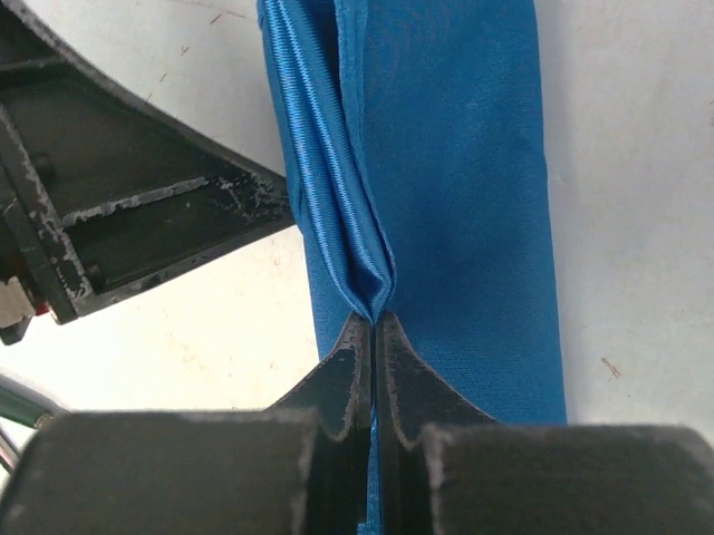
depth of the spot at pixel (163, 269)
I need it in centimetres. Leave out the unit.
13.9
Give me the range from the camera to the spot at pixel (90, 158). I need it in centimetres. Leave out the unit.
13.3
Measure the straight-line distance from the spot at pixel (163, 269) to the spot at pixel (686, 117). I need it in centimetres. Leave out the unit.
15.5
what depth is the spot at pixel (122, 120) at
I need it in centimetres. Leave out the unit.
13.8
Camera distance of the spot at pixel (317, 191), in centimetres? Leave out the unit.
13.0
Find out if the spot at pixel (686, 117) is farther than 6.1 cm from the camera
Yes.
